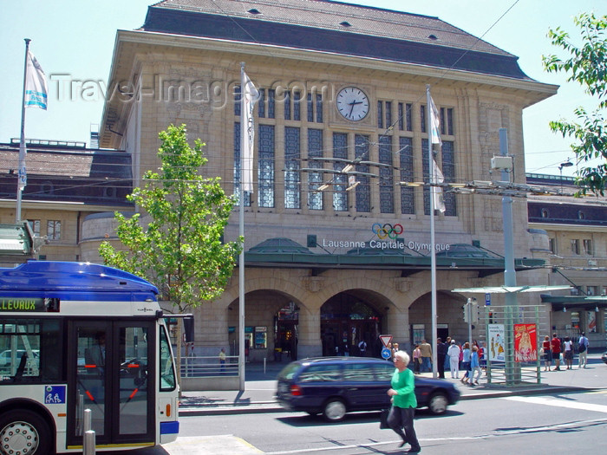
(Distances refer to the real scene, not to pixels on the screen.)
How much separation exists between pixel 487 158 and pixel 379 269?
10574 millimetres

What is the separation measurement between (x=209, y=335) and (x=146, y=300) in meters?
23.2

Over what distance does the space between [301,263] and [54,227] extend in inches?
552

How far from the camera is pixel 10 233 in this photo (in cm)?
1252

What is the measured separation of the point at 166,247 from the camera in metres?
21.9

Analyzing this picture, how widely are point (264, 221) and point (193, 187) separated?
46.7ft

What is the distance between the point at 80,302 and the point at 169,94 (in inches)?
1037

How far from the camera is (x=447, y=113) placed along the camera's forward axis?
42.2 meters

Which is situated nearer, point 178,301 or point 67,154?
point 178,301

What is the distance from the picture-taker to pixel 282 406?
699 inches

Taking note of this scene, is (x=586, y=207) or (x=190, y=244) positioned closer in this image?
(x=190, y=244)

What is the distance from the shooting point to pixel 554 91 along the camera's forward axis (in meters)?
43.9

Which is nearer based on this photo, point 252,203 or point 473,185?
point 473,185

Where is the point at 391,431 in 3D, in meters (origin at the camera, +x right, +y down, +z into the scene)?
(1.87, 4.32, 14.10)

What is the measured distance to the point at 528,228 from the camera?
4416 cm

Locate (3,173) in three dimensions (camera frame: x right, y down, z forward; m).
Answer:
(-16.59, -2.97, 36.72)

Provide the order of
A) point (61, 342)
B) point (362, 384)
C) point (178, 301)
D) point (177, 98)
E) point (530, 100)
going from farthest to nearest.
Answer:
point (530, 100) → point (177, 98) → point (178, 301) → point (362, 384) → point (61, 342)

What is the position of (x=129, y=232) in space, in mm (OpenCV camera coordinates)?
(-5916, 177, 22625)

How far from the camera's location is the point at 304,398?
15.5 meters

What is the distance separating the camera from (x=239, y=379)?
22875 millimetres

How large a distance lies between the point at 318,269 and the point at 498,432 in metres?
23.2

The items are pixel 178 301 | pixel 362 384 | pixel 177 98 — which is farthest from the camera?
pixel 177 98

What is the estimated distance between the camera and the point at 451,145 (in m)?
42.0
